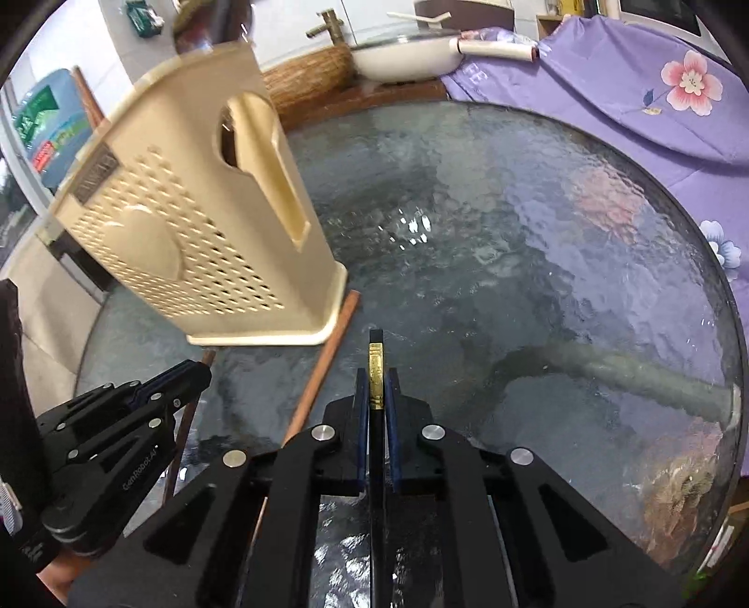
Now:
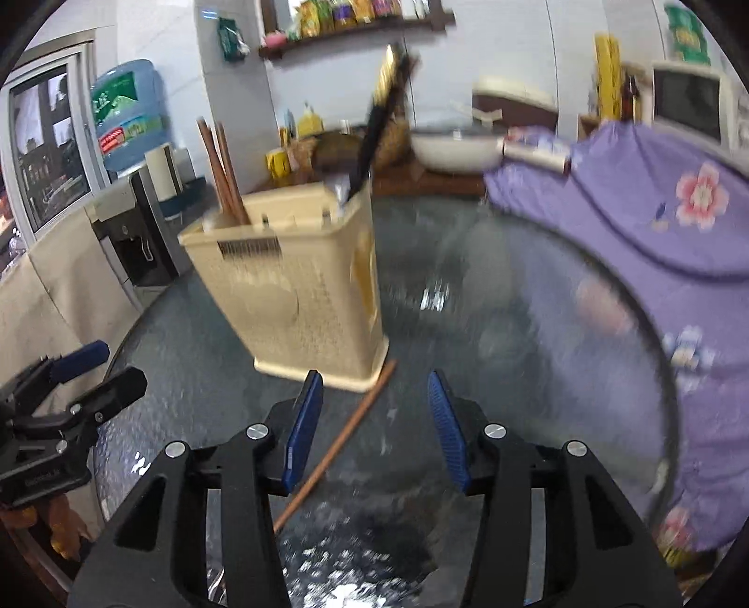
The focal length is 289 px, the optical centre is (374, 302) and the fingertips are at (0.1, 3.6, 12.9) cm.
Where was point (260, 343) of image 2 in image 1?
[180, 313]
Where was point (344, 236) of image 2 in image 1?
[183, 88]
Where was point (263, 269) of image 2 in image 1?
[117, 198]
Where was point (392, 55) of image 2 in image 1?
out of view
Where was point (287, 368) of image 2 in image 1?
[225, 336]
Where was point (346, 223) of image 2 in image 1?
[185, 64]
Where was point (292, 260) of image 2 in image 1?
[131, 161]
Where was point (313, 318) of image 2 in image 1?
[201, 246]
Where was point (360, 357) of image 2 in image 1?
[294, 294]
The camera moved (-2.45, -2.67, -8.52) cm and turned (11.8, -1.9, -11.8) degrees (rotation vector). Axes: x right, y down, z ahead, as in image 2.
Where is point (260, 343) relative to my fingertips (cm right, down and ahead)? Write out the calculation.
In image 1: (180, 313)
Lens distortion: too large to triangulate
Depth by eye ≈ 24.5 cm
Right of the camera ≈ -10.3 cm
Down from the camera ≈ 3.8 cm
Offset = (right, down, depth) − fingertips = (-10.3, 3.8, 24.5) − (0.1, 3.6, 12.9) = (-10.4, 0.2, 11.6) cm
Would closing now pinch that exact spot? no
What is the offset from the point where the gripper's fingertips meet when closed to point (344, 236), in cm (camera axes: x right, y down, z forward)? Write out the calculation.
In image 1: (183, 88)
Lens distortion: too large to triangulate
Depth by eye ≈ 15.6 cm
Right of the camera = (x − centre x) × depth / focal length = (344 − 374) × 15.6 / 289 = -1.6 cm
Down from the camera = (y − centre y) × depth / focal length = (236 − 302) × 15.6 / 289 = -3.6 cm
Offset = (right, down, depth) − fingertips = (-1.6, -3.6, 15.6) − (0.1, 3.6, 12.9) = (-1.7, -7.2, 2.7) cm
Would closing now pinch that exact spot? no
